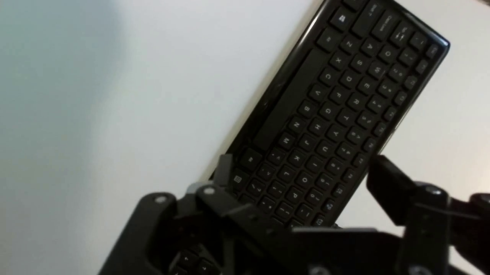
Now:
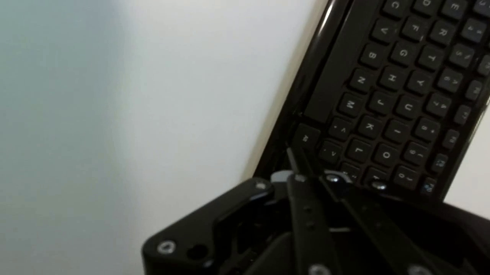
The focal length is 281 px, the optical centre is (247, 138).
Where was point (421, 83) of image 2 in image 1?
[336, 134]
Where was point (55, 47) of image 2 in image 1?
[67, 57]
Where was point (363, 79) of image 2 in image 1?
[298, 124]
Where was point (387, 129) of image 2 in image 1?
[308, 162]
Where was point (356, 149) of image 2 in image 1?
[285, 172]
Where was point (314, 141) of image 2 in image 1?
[256, 163]
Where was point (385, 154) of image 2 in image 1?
[304, 179]
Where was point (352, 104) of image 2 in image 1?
[287, 140]
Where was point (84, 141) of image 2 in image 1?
[79, 134]
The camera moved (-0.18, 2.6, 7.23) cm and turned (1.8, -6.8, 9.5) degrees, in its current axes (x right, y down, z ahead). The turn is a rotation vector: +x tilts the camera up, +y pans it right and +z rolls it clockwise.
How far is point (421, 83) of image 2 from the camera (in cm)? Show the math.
In image 1: (336, 134)
Lens distortion: small
With the camera's turn undone = (336, 134) rotated by (-1.8, 6.8, -9.5) degrees = (373, 125)
Shift in x = 373 - 421 = -48 px
Pixels from centre = 373 - 247 = 126 px
Depth = (focal length · move right - pixels from centre · move ahead) / shift = (281 · (-0.18) - 126 · 7.23) / (-48) = (-50.58 - 910.98) / (-48) = -961.56 / (-48) = 20.0 cm
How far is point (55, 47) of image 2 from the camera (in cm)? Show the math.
In image 1: (67, 57)
Lens distortion: small
With the camera's turn undone = (67, 57) rotated by (-1.8, 6.8, -9.5) degrees = (103, 97)
Shift in y = 97 - 47 = 50 px
Pixels from centre = 97 - 138 = -41 px
Depth = (focal length · move down - pixels from centre · move ahead) / shift = (281 · 2.6 - (-41) · 7.23) / 50 = (730.6 - (-296.43)) / 50 = 1027.03 / 50 = 20.5 cm
